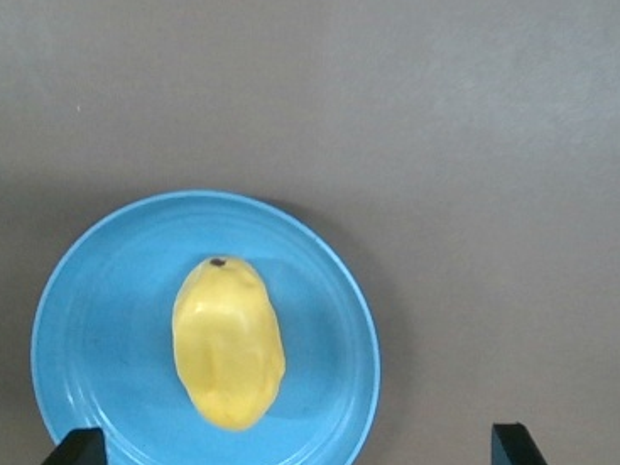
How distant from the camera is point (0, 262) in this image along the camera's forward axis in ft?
1.319

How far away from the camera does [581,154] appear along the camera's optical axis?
0.353 meters

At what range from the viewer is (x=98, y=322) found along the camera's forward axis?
0.391 meters

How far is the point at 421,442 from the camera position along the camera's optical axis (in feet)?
1.265

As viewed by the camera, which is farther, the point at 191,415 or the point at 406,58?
the point at 191,415

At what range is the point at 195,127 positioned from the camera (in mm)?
377

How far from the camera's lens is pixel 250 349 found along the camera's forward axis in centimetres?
32.6

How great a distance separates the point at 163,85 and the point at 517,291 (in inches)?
9.22

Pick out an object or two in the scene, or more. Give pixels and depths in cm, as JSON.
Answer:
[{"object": "potato", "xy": [227, 345], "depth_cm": 32.4}, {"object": "plate", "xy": [105, 320], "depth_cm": 39.1}]

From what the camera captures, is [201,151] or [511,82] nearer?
[511,82]

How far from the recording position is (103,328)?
1.286 feet

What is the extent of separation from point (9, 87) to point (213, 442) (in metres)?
0.240

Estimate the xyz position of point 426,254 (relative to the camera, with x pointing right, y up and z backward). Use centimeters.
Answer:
(6.7, -1.2, -37.1)

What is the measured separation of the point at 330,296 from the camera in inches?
14.61

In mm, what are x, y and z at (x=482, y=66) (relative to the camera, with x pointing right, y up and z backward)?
(95, 92, -353)

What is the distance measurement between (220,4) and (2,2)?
12.9cm

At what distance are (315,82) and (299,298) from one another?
0.403 ft
